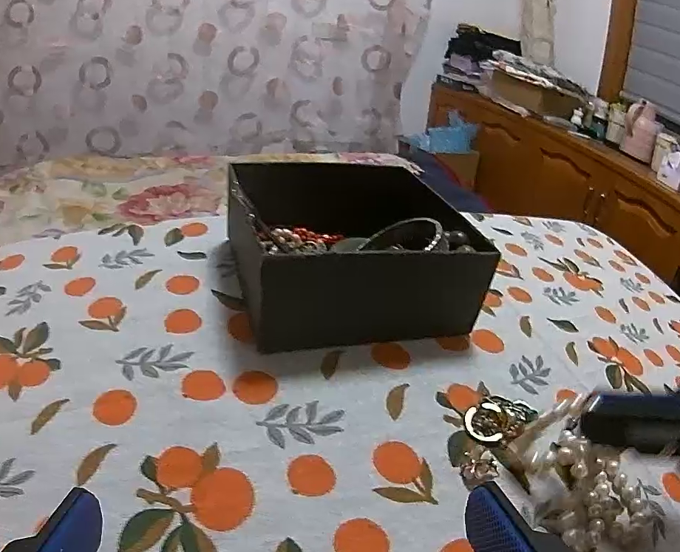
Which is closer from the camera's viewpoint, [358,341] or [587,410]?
[587,410]

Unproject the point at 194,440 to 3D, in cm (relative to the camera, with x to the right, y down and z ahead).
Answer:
(-5.9, 6.7, 17.0)

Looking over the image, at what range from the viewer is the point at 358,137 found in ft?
7.330

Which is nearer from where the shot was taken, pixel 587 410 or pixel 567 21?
pixel 587 410

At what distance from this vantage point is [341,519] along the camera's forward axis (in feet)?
0.494

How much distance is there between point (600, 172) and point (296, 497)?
5.324 ft

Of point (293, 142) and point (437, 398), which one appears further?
point (293, 142)

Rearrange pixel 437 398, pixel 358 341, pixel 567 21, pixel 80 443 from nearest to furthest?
pixel 80 443 < pixel 437 398 < pixel 358 341 < pixel 567 21

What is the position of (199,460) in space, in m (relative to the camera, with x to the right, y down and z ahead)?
(-0.055, 0.072, 0.162)

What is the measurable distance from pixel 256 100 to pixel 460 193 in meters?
1.135

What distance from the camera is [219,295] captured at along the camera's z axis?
0.259m

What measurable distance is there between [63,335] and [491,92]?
6.866 feet

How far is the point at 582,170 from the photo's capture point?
1.463m

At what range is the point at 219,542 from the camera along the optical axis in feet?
0.440

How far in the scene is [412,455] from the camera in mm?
182

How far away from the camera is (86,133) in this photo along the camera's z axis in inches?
68.61

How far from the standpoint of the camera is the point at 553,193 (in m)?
1.603

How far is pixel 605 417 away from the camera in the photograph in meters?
0.146

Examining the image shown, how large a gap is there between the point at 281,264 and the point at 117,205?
101.0 centimetres

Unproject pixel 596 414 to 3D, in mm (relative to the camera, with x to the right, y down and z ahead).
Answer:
(100, 47, 148)

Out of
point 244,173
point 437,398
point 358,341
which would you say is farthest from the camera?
point 244,173

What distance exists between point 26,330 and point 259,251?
144 millimetres

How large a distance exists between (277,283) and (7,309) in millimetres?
174
